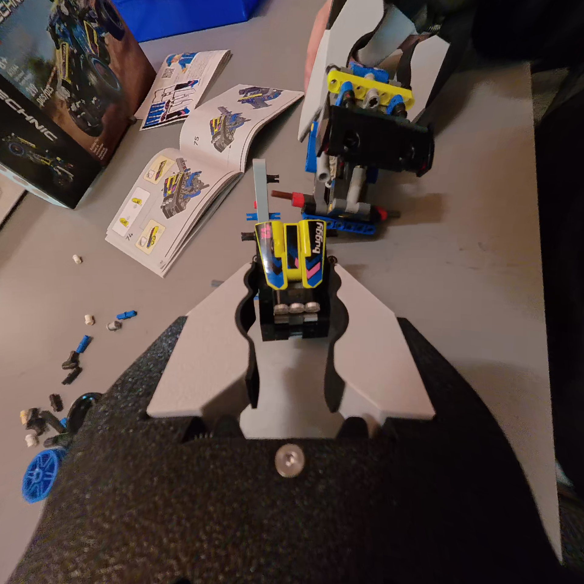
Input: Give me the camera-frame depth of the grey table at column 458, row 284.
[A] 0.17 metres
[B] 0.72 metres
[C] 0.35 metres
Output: A
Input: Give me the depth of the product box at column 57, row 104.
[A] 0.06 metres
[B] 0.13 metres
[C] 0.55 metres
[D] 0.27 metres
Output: D
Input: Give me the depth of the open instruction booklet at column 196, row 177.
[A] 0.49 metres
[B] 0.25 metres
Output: B
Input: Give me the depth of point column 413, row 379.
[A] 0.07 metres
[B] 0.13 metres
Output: A
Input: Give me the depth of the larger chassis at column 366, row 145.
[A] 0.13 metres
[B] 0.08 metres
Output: A
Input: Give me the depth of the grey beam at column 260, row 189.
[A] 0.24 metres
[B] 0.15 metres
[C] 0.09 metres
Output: B
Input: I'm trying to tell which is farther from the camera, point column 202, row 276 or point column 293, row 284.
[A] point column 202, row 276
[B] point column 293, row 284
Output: A
